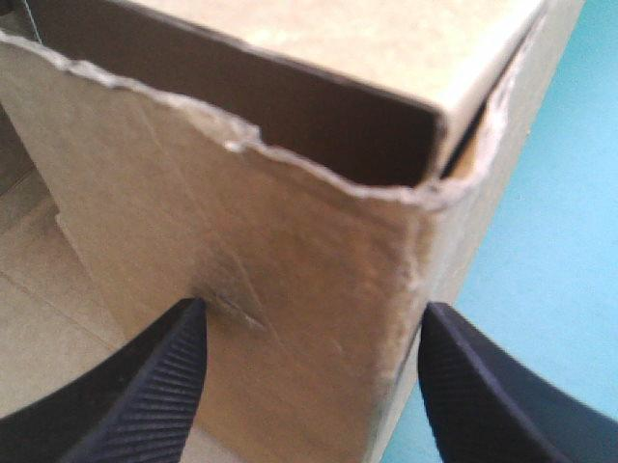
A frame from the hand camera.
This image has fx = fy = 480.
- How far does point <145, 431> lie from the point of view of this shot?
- 8.2 centimetres.
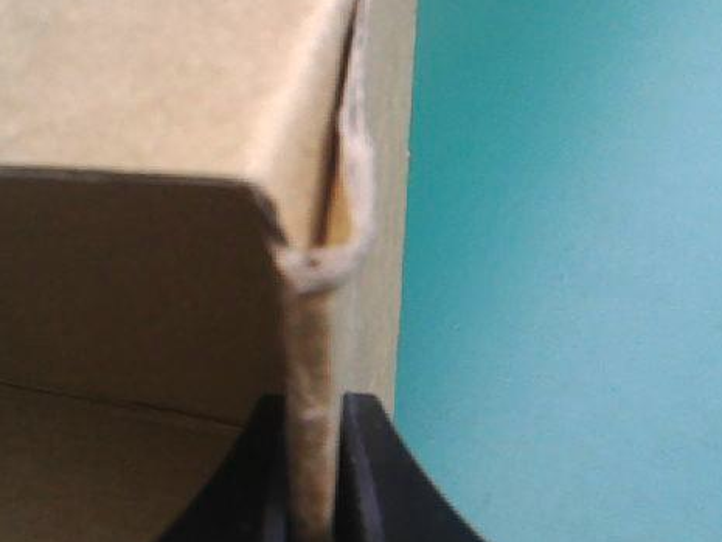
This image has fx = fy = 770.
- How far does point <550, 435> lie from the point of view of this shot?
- 26.0 centimetres.
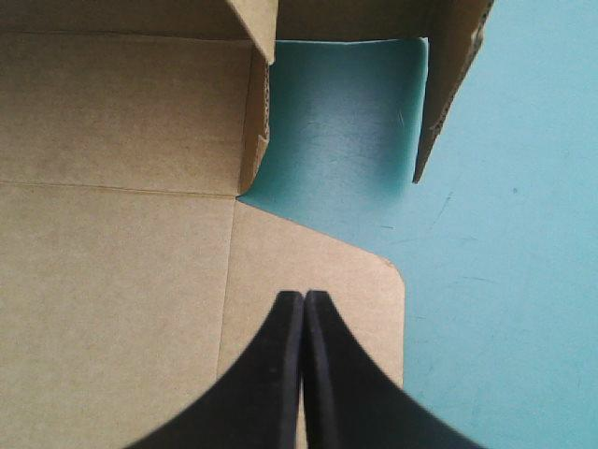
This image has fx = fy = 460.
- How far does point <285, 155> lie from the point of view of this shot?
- 27.2 centimetres.
